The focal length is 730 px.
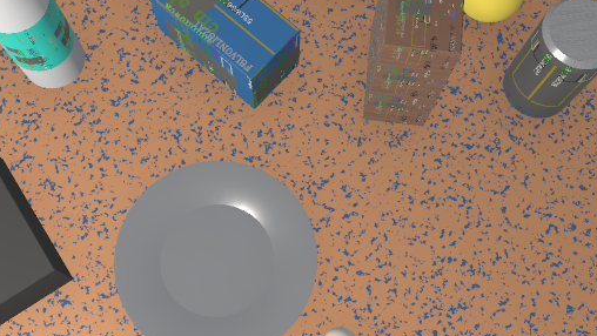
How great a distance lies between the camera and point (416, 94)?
24.91 inches

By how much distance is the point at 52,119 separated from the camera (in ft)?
2.29

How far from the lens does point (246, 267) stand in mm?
658

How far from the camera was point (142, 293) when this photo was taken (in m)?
0.64

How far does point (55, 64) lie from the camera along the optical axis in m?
0.67

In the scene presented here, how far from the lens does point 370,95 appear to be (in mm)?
646

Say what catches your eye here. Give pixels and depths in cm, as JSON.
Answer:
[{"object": "box", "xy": [226, 26], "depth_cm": 65.0}, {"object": "plate", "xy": [215, 261], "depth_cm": 65.9}]

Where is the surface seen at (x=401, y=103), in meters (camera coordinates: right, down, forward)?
(0.092, -0.057, 0.656)

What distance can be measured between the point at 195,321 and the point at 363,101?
26.0 centimetres

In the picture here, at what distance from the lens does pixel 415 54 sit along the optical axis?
1.838ft

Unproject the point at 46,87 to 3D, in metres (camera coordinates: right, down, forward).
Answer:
(-0.243, -0.078, 0.707)

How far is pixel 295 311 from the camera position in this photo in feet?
2.09
